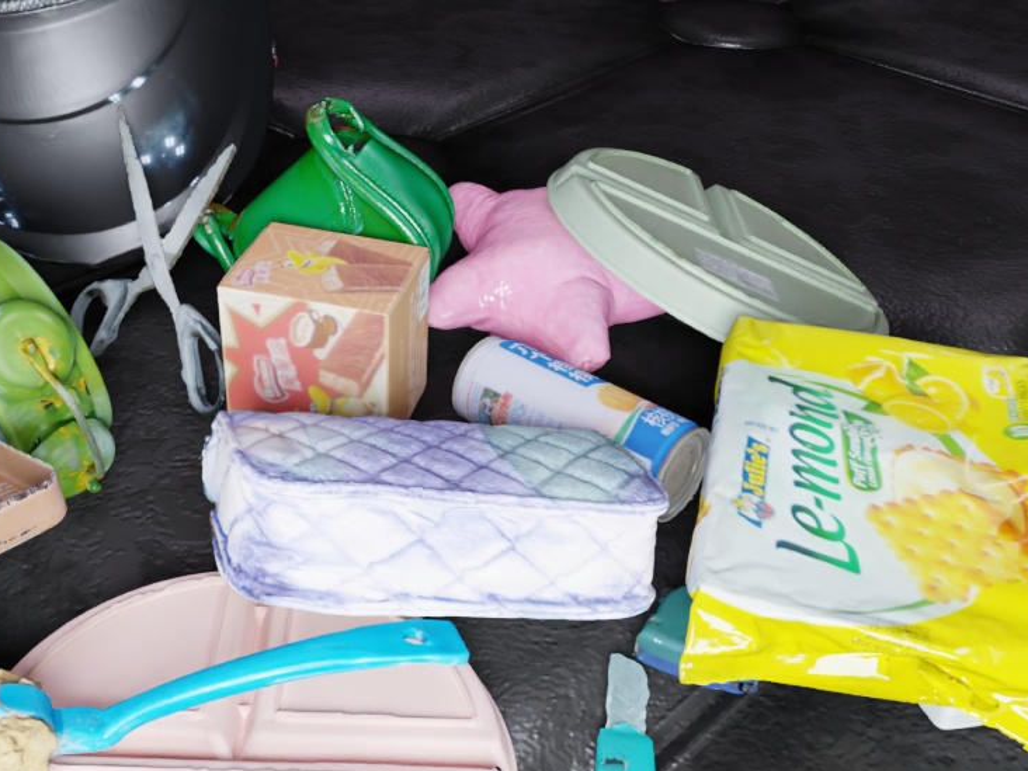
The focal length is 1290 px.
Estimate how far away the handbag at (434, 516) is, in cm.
57.4
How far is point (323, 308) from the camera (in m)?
0.666
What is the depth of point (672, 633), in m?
0.571
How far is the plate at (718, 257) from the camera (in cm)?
77.5
